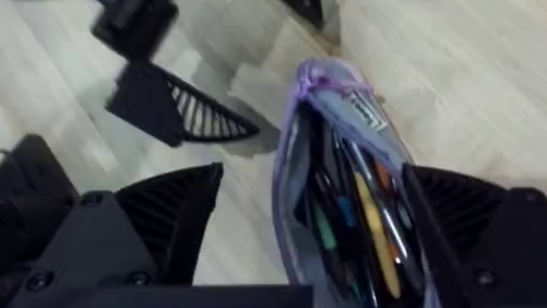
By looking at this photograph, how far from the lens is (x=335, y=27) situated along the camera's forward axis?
1.167 feet

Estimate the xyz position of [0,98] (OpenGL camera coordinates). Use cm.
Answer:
(-32.2, 6.6, -49.9)

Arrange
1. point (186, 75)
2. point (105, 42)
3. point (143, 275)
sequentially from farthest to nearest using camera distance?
point (186, 75), point (105, 42), point (143, 275)

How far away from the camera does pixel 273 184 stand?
0.887 feet

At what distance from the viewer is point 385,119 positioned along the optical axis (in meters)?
0.31

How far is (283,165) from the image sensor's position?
26.9 centimetres

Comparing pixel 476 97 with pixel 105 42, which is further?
pixel 476 97

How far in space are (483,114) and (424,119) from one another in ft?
0.15

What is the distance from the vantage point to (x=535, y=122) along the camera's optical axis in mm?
294

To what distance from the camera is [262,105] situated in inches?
14.90

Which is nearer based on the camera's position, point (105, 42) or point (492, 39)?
point (105, 42)

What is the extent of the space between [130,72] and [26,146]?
27.2 cm

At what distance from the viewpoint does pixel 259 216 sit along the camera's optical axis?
1.227 ft

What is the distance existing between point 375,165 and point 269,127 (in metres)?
0.12

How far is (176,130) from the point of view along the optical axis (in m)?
0.27

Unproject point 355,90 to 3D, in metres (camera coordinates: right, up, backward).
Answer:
(0.061, 0.048, -0.292)

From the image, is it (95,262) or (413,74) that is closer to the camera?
(95,262)

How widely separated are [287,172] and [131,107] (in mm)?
111

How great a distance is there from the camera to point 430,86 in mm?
324

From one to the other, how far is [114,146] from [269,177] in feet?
0.58

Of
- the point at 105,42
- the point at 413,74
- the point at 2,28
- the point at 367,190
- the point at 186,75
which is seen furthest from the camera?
the point at 2,28

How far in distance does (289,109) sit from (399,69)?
0.12 metres

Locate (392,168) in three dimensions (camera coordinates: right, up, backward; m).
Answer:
(0.078, -0.010, -0.256)
